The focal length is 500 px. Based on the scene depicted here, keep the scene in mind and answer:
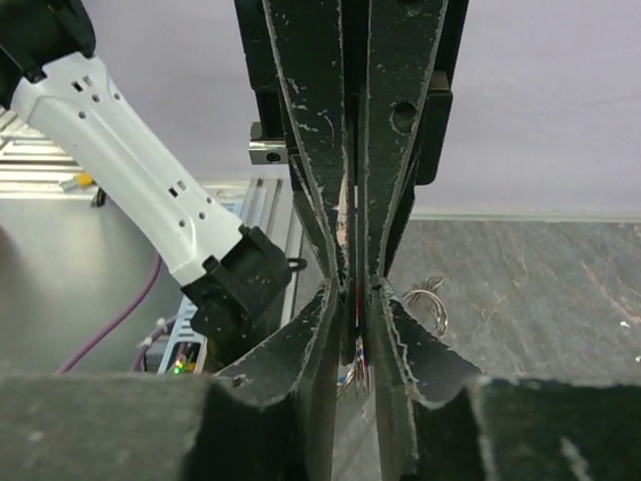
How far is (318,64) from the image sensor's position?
0.463 feet

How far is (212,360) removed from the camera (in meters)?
0.52

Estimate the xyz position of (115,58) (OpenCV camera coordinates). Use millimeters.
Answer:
(-264, -236, 657)

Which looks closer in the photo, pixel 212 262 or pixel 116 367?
pixel 212 262

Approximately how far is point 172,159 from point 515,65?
1.482 feet

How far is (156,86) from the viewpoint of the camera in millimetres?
679

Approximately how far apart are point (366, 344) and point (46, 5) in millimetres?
365

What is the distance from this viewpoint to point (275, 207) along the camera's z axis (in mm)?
715

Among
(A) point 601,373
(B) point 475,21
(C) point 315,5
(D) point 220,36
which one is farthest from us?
(D) point 220,36

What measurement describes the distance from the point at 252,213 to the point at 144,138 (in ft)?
0.99

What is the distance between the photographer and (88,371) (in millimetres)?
523

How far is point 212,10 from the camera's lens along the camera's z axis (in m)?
0.60

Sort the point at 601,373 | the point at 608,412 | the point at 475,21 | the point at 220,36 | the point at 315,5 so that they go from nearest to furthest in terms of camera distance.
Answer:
the point at 608,412
the point at 315,5
the point at 601,373
the point at 475,21
the point at 220,36

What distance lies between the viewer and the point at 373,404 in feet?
1.59

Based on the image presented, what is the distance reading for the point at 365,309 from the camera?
0.514 ft

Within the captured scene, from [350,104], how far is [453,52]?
47 millimetres

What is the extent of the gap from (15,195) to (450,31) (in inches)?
30.23

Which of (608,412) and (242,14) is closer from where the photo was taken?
(608,412)

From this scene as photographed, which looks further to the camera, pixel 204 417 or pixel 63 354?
pixel 63 354

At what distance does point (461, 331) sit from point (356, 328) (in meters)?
0.42

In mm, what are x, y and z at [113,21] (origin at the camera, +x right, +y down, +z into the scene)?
(-253, -270, 624)

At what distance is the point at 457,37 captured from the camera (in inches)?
6.46

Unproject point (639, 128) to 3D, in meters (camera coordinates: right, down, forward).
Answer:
(0.451, -0.158, 0.658)
